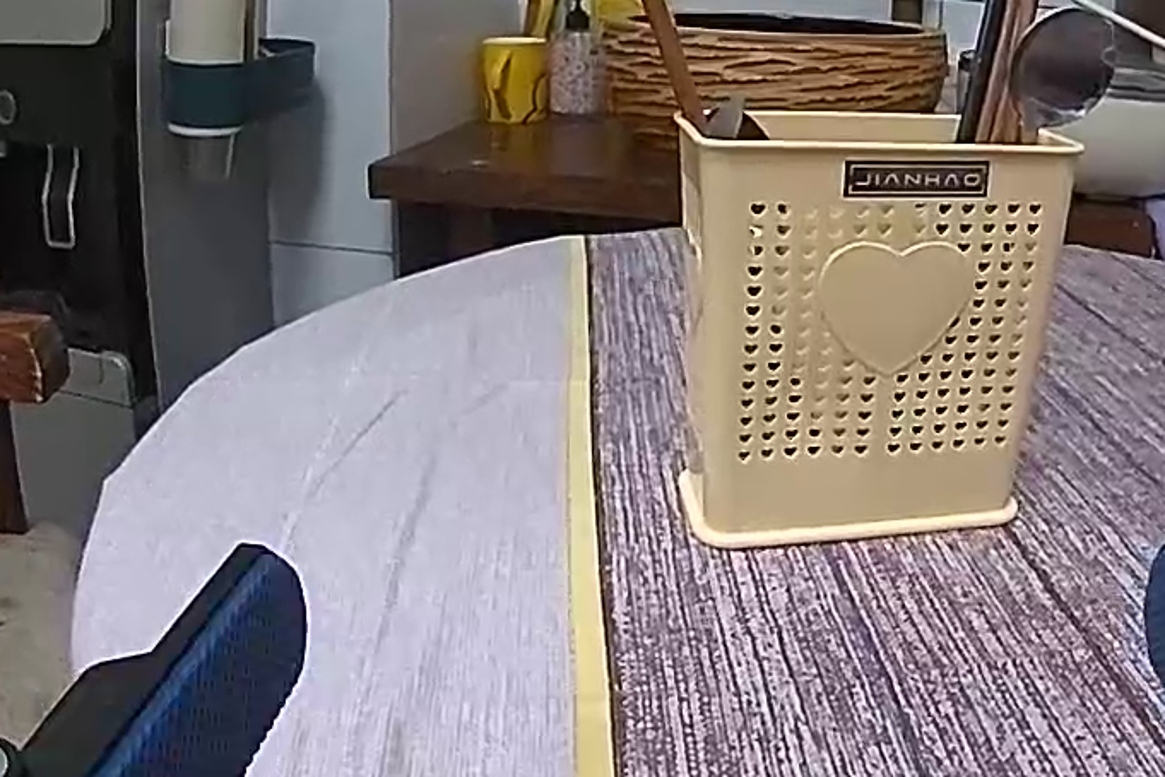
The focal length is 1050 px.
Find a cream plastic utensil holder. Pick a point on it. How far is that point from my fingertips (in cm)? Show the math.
Where the fingertips would meet: at (726, 518), depth ≈ 13.1 cm
Cream plastic utensil holder: at (876, 262), depth ≈ 36.3 cm
Ahead = object depth − fingertip depth = 36.3 − 13.1 = 23.2 cm
Right of the fingertips ≈ 5.2 cm
Down from the fingertips ≈ -2.8 cm
Distance = √(ahead² + right² + down²) = √(23.2² + 5.2² + (-2.8)²) = 23.9 cm
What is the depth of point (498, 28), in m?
1.39
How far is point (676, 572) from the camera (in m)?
0.37
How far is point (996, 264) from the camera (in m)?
0.37
